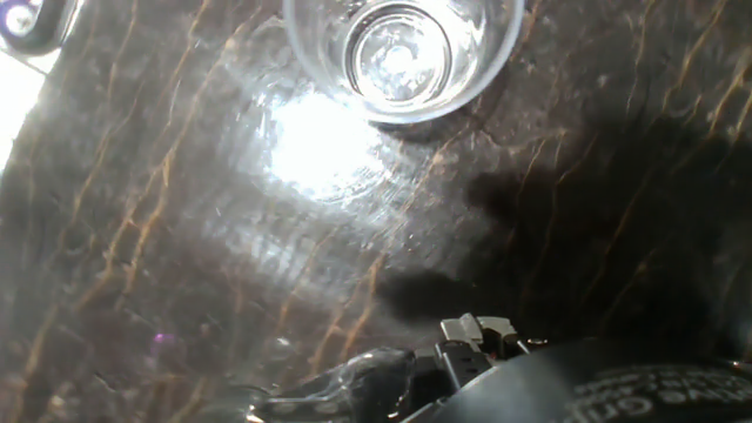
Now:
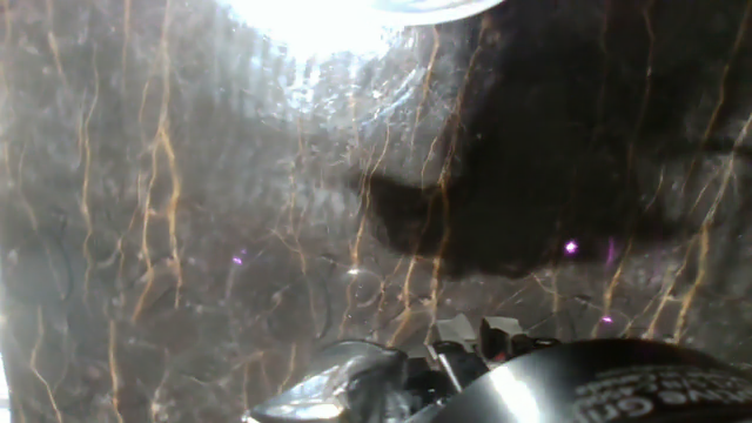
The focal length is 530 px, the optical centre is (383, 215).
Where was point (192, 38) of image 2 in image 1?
[217, 101]
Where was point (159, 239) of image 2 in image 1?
[126, 245]
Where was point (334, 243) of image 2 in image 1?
[269, 294]
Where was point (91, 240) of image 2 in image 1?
[70, 228]
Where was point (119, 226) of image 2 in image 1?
[98, 224]
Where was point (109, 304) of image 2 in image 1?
[60, 289]
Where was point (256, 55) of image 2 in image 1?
[261, 129]
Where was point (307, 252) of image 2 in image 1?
[244, 295]
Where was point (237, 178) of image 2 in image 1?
[211, 215]
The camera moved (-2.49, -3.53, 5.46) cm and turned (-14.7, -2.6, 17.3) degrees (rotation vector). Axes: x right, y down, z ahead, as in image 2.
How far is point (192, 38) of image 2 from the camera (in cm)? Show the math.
Match in image 1: (217, 101)
Lens distortion: small
Without the rotation = (217, 101) rotated by (14.7, 2.6, -17.3) degrees = (182, 9)
Parallax in y = 9 - 38 = -29 px
Pixels from centre = 9 - 215 = -206 px
Depth = (focal length * move down - pixels from centre * move ahead) / parallax = (530 * (-3.53) - (-206) * 5.46) / (-29) = (-1870.9 - (-1124.76)) / (-29) = -746.14 / (-29) = 25.7 cm
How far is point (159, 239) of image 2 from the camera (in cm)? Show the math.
Match in image 1: (126, 245)
Lens distortion: small
Without the rotation = (126, 245) rotated by (14.7, 2.6, -17.3) degrees = (155, 181)
Parallax in y = 181 - 239 = -58 px
Pixels from centre = 181 - 215 = -34 px
Depth = (focal length * move down - pixels from centre * move ahead) / parallax = (530 * (-3.53) - (-34) * 5.46) / (-58) = (-1870.9 - (-185.64)) / (-58) = -1685.26 / (-58) = 29.1 cm
